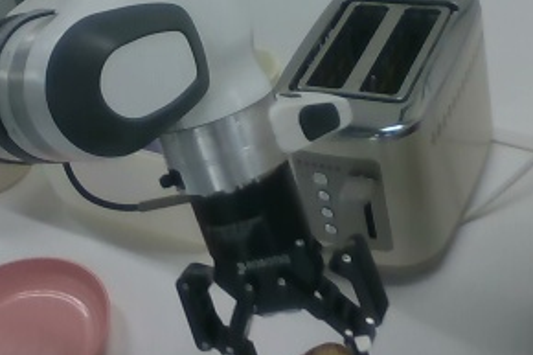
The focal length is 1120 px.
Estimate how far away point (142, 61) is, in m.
0.666
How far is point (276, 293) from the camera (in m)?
0.781
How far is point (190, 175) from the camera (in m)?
0.741
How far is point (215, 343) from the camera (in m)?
0.817
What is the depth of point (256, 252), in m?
0.748
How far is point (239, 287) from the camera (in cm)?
78.0
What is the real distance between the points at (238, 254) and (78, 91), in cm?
18.0
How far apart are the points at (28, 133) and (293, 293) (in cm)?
22.1
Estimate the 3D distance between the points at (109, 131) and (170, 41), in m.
0.067
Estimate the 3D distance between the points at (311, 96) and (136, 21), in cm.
15.6
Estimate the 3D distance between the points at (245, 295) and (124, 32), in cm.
22.9
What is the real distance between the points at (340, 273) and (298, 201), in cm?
5.6
